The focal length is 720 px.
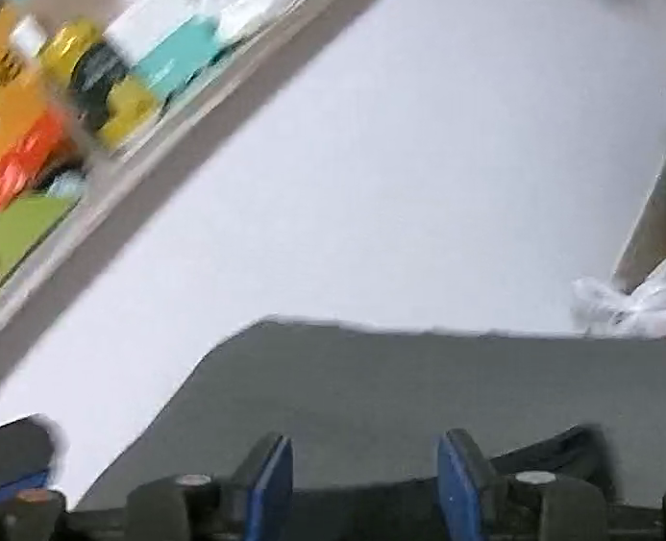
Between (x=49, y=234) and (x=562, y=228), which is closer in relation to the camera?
(x=49, y=234)

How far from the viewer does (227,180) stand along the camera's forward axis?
58.9 cm

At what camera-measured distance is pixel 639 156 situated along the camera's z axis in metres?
0.984

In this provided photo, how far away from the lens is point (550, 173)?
0.848 meters

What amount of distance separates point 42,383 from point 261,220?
9.06 inches

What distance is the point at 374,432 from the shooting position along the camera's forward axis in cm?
34.1

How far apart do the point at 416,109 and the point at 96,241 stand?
0.363m

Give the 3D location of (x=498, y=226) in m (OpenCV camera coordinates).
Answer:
(0.186, -0.050, 0.787)

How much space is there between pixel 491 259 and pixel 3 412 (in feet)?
1.739

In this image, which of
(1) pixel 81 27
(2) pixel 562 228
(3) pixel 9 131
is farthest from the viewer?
(2) pixel 562 228

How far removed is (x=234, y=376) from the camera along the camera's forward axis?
48.1cm

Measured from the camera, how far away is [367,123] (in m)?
0.683

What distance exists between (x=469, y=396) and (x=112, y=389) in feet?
1.013

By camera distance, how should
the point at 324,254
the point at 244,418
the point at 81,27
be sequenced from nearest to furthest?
the point at 244,418
the point at 81,27
the point at 324,254

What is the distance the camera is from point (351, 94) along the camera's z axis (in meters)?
0.671

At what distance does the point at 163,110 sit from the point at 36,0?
0.527 feet

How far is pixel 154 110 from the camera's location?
56.3 cm

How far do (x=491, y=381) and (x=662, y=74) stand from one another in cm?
94.7

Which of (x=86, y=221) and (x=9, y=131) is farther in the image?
(x=9, y=131)

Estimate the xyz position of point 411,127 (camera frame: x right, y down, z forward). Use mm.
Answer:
(80, -146, 716)

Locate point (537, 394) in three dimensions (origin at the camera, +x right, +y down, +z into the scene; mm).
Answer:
(87, 53, 291)

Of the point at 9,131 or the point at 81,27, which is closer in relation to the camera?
the point at 81,27

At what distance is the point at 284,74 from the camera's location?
626mm
